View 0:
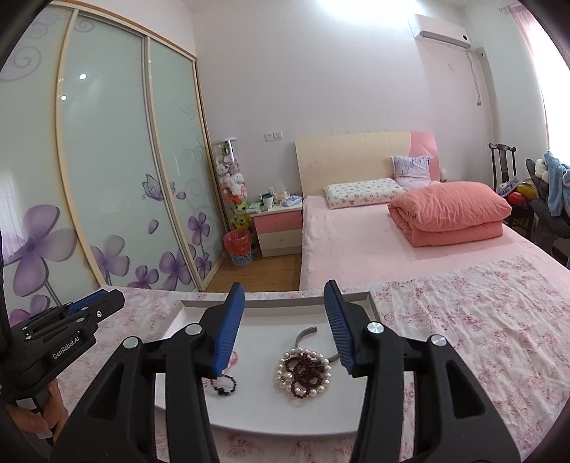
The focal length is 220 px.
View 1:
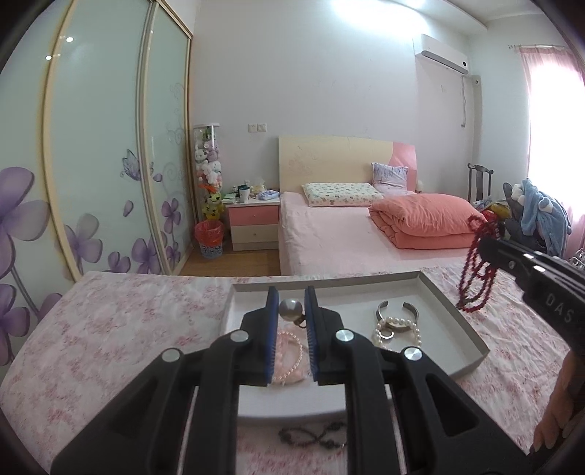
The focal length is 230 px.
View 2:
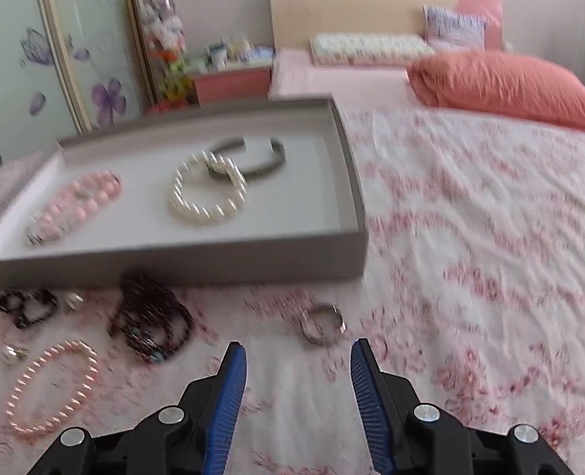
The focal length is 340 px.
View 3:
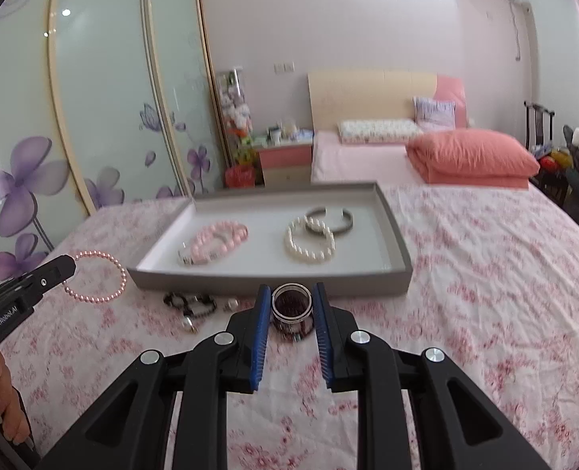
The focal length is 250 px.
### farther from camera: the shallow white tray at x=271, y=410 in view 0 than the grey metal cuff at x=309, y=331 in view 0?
no

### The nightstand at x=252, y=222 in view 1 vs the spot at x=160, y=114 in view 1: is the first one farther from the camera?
yes

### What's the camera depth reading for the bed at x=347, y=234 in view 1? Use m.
about 1.32 metres

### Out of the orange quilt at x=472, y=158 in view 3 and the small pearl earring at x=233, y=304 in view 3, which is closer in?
the small pearl earring

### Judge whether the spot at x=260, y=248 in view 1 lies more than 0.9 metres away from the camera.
yes

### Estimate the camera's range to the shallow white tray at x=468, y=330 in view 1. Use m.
about 0.22 metres

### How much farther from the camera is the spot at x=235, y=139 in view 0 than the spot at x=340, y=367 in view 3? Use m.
1.93 metres

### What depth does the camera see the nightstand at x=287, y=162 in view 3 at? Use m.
about 1.96 metres

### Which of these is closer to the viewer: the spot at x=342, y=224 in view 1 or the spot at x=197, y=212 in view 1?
the spot at x=342, y=224 in view 1

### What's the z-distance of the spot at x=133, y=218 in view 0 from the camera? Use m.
about 1.10 metres

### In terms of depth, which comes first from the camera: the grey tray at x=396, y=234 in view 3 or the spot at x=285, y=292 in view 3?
the spot at x=285, y=292 in view 3

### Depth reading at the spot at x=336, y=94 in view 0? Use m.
about 1.80 metres

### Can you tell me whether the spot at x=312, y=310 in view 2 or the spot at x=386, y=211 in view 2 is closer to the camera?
the spot at x=312, y=310 in view 2

